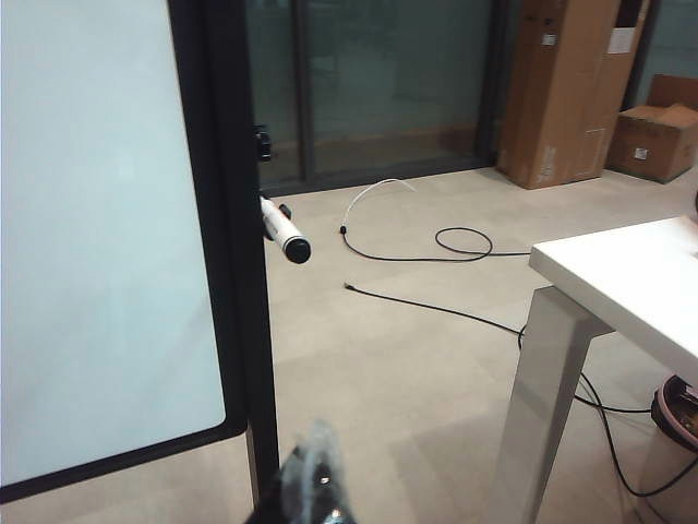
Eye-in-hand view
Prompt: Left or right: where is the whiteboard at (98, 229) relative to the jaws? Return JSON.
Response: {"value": "left"}

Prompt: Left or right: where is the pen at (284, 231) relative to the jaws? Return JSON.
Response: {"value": "left"}

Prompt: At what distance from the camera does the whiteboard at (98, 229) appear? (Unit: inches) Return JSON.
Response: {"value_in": 11.2}

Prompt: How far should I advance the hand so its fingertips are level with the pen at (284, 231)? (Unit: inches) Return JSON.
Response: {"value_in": 7.5}

